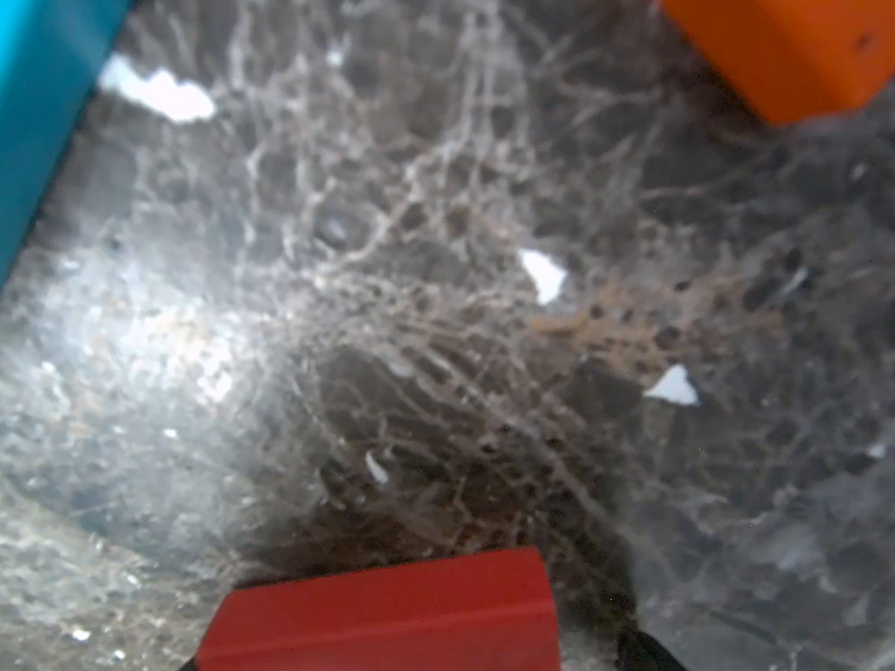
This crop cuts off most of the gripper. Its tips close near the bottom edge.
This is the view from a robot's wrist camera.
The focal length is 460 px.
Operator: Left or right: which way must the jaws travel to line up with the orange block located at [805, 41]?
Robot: right
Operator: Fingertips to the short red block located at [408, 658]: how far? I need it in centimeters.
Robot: 2.2
